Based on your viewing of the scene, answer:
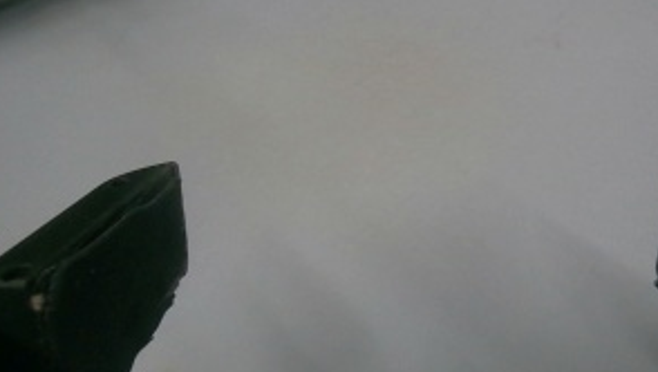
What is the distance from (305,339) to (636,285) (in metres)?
0.104

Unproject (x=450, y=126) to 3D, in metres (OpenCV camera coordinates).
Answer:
(0.054, -0.026, 0.209)

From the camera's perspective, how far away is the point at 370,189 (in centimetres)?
19.4

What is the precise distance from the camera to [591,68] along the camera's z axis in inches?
8.48

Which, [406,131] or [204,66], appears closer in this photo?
[406,131]

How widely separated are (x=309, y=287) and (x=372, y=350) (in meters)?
0.032

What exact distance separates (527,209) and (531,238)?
1.3 cm

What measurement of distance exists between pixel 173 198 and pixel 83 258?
0.021m

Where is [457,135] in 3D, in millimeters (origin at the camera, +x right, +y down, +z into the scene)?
(55, -22, 204)

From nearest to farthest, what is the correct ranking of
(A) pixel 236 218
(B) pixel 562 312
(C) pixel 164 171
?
(C) pixel 164 171 → (B) pixel 562 312 → (A) pixel 236 218

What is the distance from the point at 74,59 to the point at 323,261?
0.244 metres

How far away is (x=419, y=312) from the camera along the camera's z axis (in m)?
0.154

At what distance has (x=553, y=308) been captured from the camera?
0.145 metres

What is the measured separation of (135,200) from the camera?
75 mm

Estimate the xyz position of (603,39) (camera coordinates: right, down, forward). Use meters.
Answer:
(0.138, -0.073, 0.228)

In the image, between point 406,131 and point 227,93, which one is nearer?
point 406,131

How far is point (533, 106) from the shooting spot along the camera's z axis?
20.6 centimetres

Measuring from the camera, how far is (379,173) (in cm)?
19.8

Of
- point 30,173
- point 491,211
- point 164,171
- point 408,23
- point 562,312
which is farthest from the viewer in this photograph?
point 408,23

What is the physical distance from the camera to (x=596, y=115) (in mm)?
195

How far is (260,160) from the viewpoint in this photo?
219 mm

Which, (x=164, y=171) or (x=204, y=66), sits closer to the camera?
(x=164, y=171)

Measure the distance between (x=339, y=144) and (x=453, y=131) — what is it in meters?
0.050
